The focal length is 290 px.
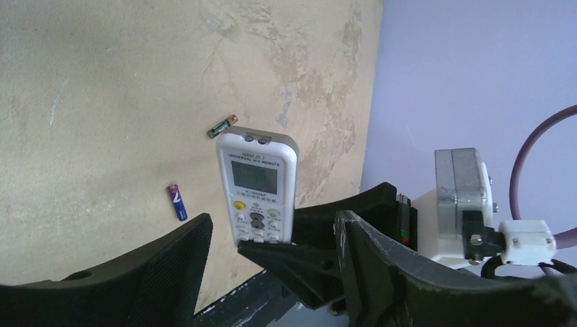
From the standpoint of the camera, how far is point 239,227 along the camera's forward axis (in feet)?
0.733

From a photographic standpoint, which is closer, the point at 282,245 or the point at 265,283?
the point at 282,245

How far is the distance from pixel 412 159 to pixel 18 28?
2.395 ft

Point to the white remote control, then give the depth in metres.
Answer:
(257, 187), 0.188 metres

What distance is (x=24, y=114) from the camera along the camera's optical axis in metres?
0.205

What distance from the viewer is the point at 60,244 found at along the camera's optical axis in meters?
0.239

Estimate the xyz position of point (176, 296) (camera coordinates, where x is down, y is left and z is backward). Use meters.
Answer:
(0.046, 0.041, -0.102)

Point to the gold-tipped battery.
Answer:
(222, 127)

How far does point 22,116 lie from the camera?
205mm

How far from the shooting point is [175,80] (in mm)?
293

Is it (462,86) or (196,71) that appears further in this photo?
(462,86)

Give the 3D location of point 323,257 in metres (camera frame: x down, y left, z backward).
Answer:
(0.065, -0.022, -0.208)

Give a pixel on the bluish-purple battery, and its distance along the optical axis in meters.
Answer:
(177, 201), 0.315 meters

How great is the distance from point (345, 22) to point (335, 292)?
490mm

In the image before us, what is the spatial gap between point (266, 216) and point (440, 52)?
2.114 ft

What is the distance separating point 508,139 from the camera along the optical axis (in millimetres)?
612

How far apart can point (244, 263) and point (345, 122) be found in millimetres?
360

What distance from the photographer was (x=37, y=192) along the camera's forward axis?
0.220m

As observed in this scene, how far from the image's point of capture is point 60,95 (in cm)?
21.9
